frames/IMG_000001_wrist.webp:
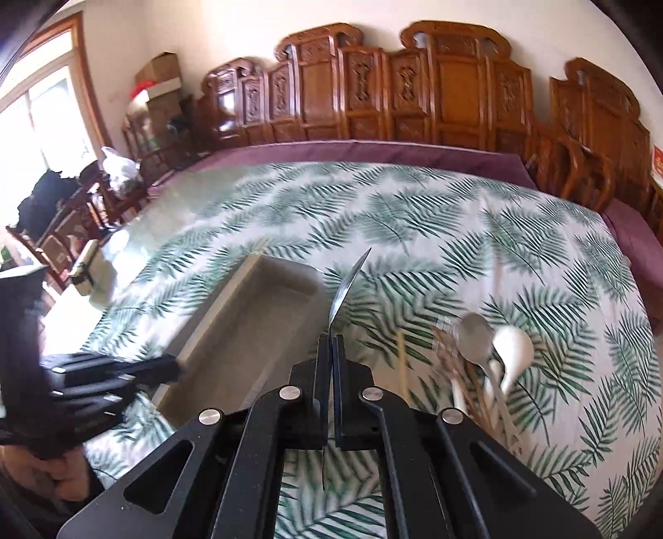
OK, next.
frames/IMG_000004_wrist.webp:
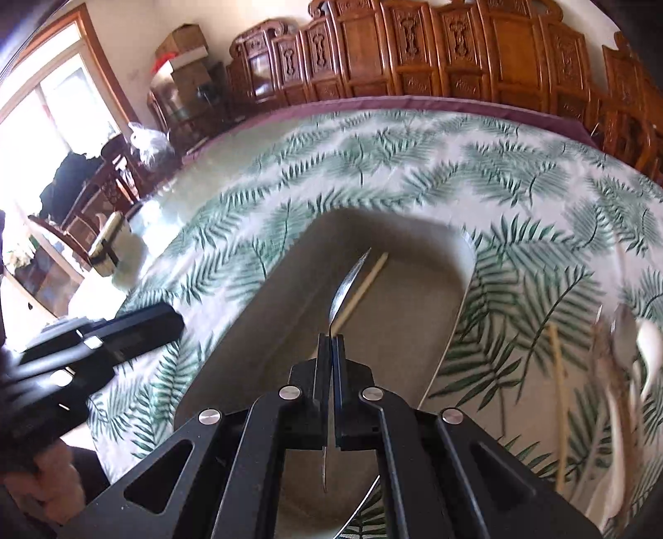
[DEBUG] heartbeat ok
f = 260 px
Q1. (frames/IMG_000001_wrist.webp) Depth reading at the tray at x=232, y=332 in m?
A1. 0.290 m

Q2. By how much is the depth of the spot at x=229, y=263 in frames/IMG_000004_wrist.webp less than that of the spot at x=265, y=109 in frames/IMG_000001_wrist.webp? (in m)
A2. 0.971 m

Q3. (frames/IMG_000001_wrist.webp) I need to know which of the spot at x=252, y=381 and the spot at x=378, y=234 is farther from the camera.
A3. the spot at x=378, y=234

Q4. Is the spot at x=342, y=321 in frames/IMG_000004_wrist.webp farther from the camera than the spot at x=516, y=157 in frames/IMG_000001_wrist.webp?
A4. no

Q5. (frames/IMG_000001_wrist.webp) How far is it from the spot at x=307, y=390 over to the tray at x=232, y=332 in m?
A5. 0.234 m

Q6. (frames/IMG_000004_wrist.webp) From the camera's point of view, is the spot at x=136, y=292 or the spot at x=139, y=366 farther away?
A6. the spot at x=136, y=292

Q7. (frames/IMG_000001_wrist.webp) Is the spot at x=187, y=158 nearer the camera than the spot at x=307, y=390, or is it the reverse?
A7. the spot at x=307, y=390

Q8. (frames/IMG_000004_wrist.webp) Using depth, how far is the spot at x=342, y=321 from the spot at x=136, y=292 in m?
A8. 0.338 m

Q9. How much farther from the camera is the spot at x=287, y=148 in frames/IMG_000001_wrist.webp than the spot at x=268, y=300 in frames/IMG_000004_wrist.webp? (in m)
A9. 1.002 m

